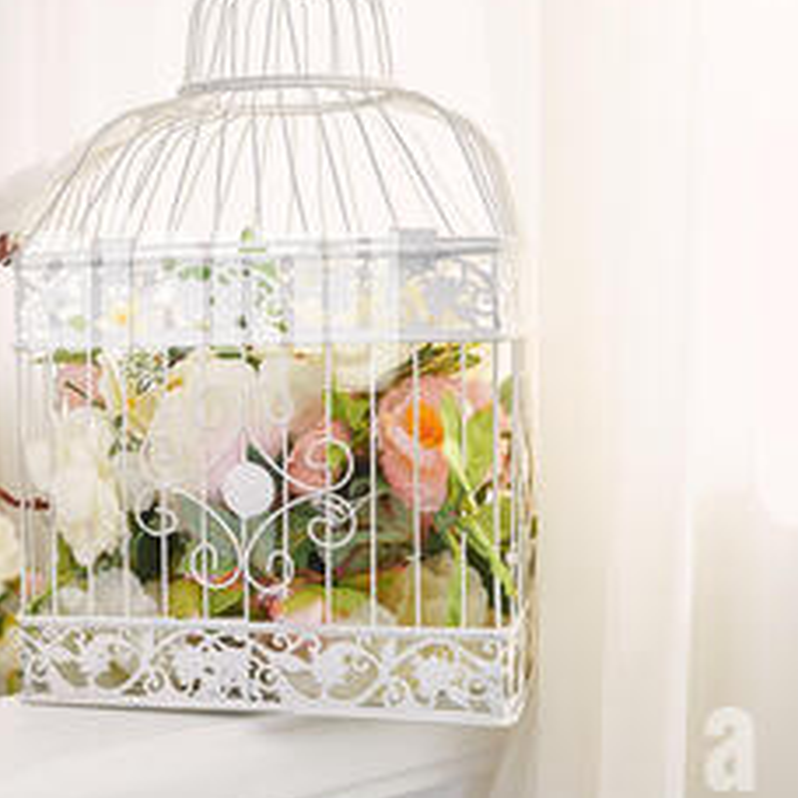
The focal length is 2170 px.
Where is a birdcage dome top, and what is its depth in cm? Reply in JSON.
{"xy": [281, 124], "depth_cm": 118.4}
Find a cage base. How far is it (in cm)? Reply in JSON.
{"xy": [278, 670], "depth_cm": 100.0}
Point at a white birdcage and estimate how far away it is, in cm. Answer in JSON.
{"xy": [281, 383], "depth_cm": 101.3}
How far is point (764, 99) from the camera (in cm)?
95.0
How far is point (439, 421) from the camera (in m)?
0.990
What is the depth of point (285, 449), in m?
1.006
